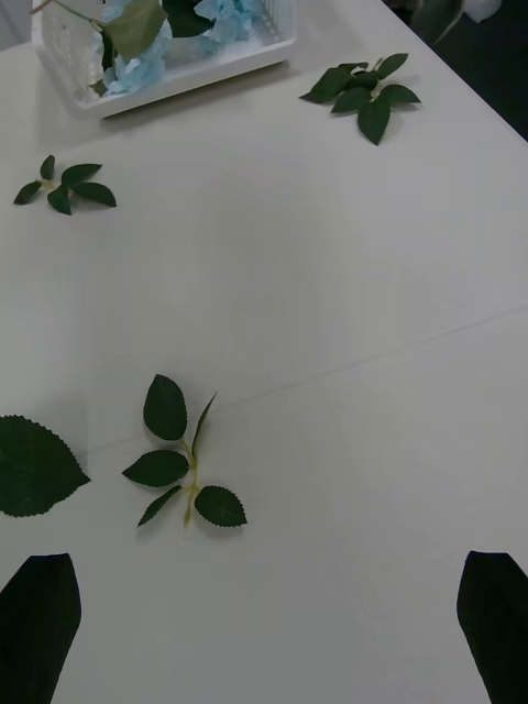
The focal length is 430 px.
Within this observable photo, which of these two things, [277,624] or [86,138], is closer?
[277,624]

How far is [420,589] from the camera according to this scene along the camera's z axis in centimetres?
30.1

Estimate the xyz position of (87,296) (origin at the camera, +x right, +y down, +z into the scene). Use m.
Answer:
(-0.193, -0.065, 0.488)

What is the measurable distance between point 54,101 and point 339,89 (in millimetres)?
475

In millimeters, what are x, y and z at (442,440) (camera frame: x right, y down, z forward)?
(149, 70, 348)

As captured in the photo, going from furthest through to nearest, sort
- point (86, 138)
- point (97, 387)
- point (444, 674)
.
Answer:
point (86, 138) > point (97, 387) > point (444, 674)

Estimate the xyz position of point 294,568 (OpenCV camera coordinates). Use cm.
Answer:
(2.7, 16.0, 32.0)

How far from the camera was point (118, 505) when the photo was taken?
36.5cm

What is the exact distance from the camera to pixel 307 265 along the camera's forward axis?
0.458 m

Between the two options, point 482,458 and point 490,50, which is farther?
point 490,50

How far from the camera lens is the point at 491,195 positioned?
18.30 inches

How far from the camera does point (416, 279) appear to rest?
42.7 cm

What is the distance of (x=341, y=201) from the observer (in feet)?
1.627

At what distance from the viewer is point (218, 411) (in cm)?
39.2

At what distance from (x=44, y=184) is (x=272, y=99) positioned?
344 mm

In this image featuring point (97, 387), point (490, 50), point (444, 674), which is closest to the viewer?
point (444, 674)

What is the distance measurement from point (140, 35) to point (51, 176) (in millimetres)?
220

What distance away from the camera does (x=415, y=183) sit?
0.492 meters

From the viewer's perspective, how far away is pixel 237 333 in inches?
16.94

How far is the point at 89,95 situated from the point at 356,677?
31.79 inches

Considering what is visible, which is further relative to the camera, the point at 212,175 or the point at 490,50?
the point at 490,50

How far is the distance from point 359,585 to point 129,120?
26.75 inches

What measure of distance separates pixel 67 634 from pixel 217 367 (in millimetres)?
328
